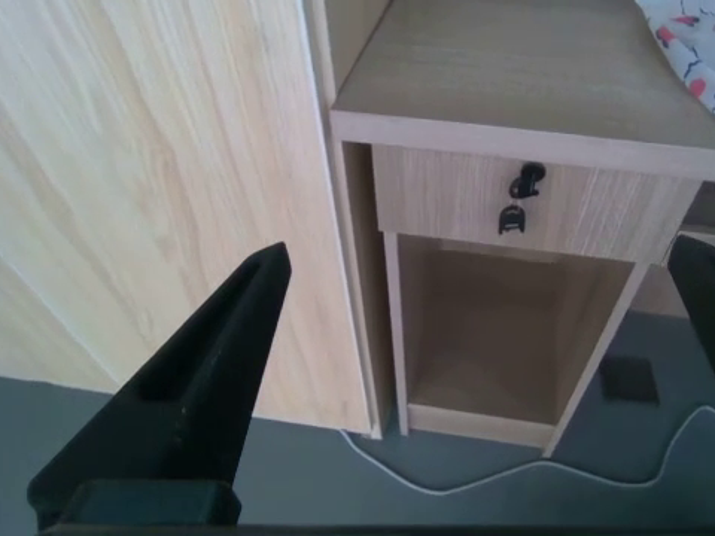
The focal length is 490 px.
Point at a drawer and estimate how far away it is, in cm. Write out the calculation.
Location: (605, 213)
Edges: (375, 187), (679, 222)
Size in pixels = √((679 − 375)² + (222 − 187)²) = 306 px
True size ≈ 29.3 cm
Distance = focal length × true size / size in pixels = 490 × 29.3 / 306 = 46.9 cm
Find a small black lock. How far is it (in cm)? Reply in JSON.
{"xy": [513, 213], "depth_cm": 44.5}
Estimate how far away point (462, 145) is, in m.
0.41
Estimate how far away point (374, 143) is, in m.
0.42
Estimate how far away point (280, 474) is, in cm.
91.1
